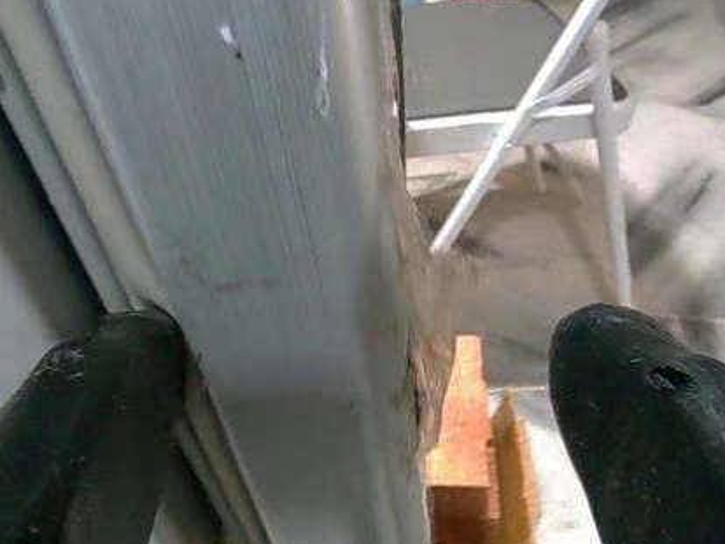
depth to the spot at [48, 453]:
63 mm
depth to the spot at [470, 452]:
709 mm
depth to the spot at [27, 42]:
76 mm
depth to the spot at [489, 450]:
719 mm
depth to the spot at [316, 291]:
96 mm
depth to the spot at [715, 203]:
1044 mm
the spot at [144, 315] range from camera:
88 mm
